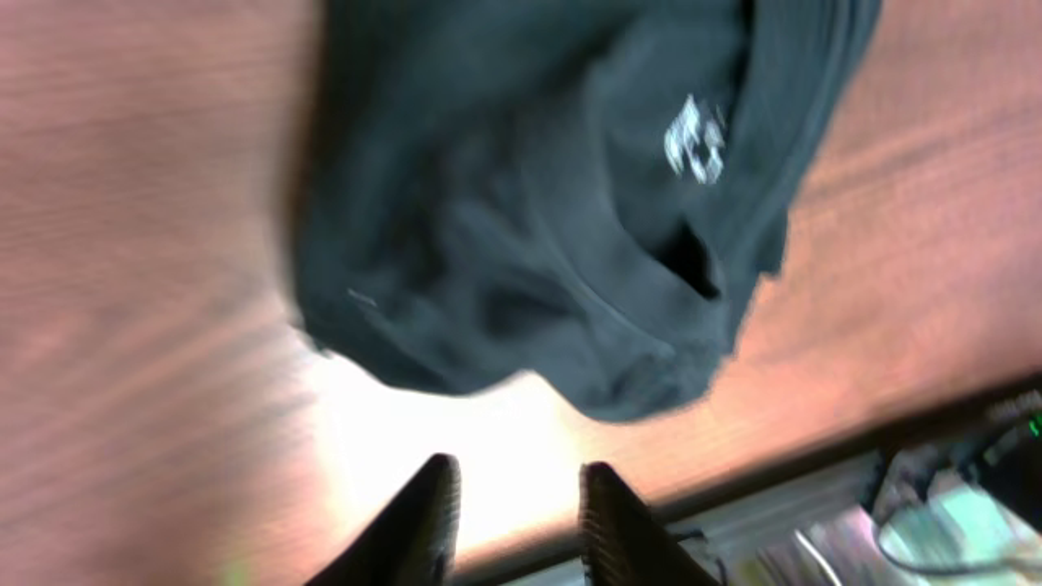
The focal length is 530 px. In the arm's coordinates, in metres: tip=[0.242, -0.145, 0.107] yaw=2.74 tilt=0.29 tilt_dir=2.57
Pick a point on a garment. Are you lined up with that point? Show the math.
Garment: at (544, 233)
Spot straight below the gripper: (447, 287)
Offset right in the picture ≈ 0.028 m
Offset up in the picture ≈ 0.018 m
Picture right, in the arm's axes = (cos(yaw), sin(yaw)) = (cos(2.74), sin(2.74)) = (-0.920, 0.391)
Picture up, in the arm's axes = (-sin(yaw), cos(yaw)) = (-0.391, -0.920)
Move = offset right × picture right + offset up × picture up = 0.028 × (-0.920, 0.391) + 0.018 × (-0.391, -0.920) = (-0.033, -0.006) m
Target = tip + move = (0.242, -0.145) + (-0.033, -0.006) = (0.209, -0.151) m
Length of the move = √((-0.033)² + (-0.006)²) = 0.034 m
Lined up (within 0.02 m)? 0.034 ≥ 0.02, so no
